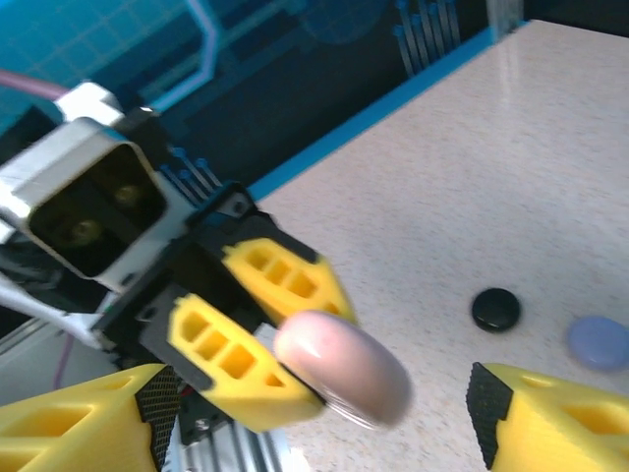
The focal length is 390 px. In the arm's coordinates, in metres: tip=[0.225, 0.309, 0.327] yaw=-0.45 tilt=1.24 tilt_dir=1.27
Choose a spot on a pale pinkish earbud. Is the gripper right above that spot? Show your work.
Pale pinkish earbud: pixel (344, 364)
Spot straight below the gripper: (358, 418)
Gap right in the image ≈ 0.000 m
Gap up in the image ≈ 0.012 m
Image right, in the arm's axes = (cos(yaw), sin(yaw)) = (cos(-0.45), sin(-0.45)) = (0.900, -0.435)
Image up, in the arm's axes = (-sin(yaw), cos(yaw)) = (0.435, 0.900)
Move = gap right × image right + gap up × image up = 0.000 × (0.900, -0.435) + 0.012 × (0.435, 0.900) = (0.005, 0.011) m
Goal = tip + move = (0.225, 0.309) + (0.005, 0.011) = (0.230, 0.320) m
Distance to move = √(0.005² + 0.011²) = 0.012 m
Lined up (within 0.02 m)? 0.012 < 0.02, so yes
